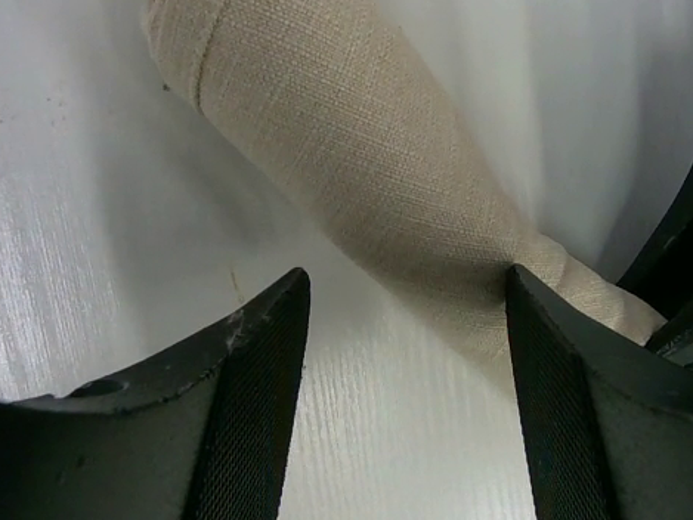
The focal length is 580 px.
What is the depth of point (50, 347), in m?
0.137
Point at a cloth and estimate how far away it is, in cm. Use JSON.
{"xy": [268, 34], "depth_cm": 12.2}
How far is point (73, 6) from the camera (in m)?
0.135
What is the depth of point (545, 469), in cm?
10.5
